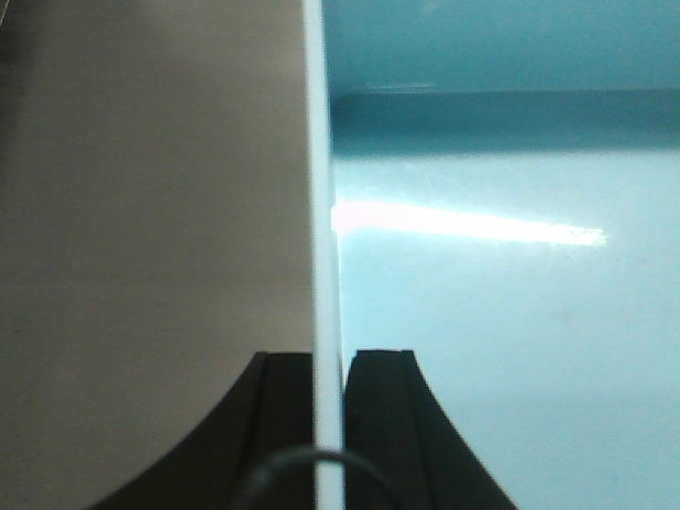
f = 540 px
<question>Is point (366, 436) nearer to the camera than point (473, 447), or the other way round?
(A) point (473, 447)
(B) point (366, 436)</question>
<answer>(B) point (366, 436)</answer>
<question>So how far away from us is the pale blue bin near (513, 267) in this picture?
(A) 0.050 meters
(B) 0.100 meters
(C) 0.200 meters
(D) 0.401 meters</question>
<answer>(C) 0.200 meters</answer>
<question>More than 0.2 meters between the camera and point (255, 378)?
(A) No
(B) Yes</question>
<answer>(A) No</answer>
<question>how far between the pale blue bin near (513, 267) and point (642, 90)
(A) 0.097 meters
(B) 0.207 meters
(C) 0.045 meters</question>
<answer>(A) 0.097 meters</answer>
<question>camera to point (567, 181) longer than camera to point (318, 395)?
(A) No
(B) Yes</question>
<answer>(B) Yes</answer>
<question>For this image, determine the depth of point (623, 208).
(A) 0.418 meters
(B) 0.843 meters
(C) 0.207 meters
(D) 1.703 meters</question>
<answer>(C) 0.207 meters</answer>
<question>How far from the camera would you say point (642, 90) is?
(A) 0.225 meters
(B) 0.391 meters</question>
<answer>(A) 0.225 meters</answer>
